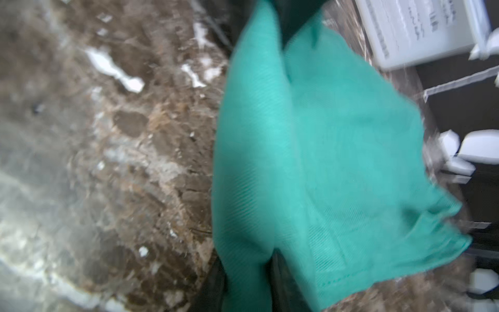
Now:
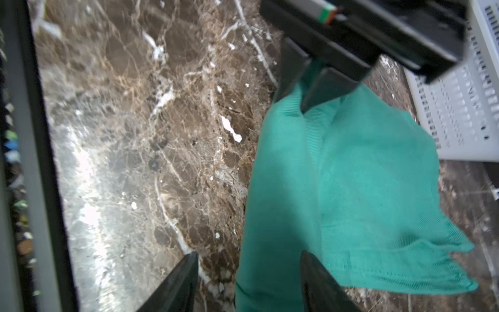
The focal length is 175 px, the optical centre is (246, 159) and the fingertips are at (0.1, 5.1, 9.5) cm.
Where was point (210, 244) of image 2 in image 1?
[133, 270]
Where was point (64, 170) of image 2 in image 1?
out of view
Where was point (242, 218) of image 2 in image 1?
[180, 209]
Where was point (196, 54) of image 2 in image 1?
out of view
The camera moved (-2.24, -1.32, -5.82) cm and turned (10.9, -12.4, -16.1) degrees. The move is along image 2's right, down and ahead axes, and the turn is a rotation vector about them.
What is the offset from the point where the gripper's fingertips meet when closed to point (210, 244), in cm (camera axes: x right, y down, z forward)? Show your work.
Match in image 1: (133, 270)
Lens distortion: small
With the camera's turn undone = (133, 270) rotated by (-10.9, 12.4, 16.1) degrees = (141, 271)
Parallax in x = 141 - 210 = -69 px
Pixels from centre = 141 - 246 = -105 px
Depth = (focal length * move right - pixels from centre * move ahead) / parallax = (175 * (-2.24) - (-105) * (-5.82)) / (-69) = (-392 - 611.1) / (-69) = -1003.1 / (-69) = 14.5 cm
Right of the camera ~ -3.0 cm
Down from the camera ~ 6.6 cm
Offset = (right, down, depth) - fingertips = (-3.0, 6.6, 14.5) - (0.1, 5.1, 9.5) = (-3.1, 1.5, 5.0) cm
Between the fingers? no
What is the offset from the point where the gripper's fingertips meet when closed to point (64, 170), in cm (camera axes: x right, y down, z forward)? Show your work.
Match in image 1: out of view, so can't triangulate
Depth by eye ~ 12.1 cm
Right of the camera = (x - centre x) * depth / focal length = (64 - 246) * 12.1 / 175 = -12.6 cm
Down from the camera = (y - centre y) * depth / focal length = (170 - 159) * 12.1 / 175 = 0.8 cm
Offset = (right, down, depth) - fingertips = (-12.6, 0.8, 12.1) - (0.1, 5.1, 9.5) = (-12.7, -4.3, 2.6) cm
Between the fingers? no
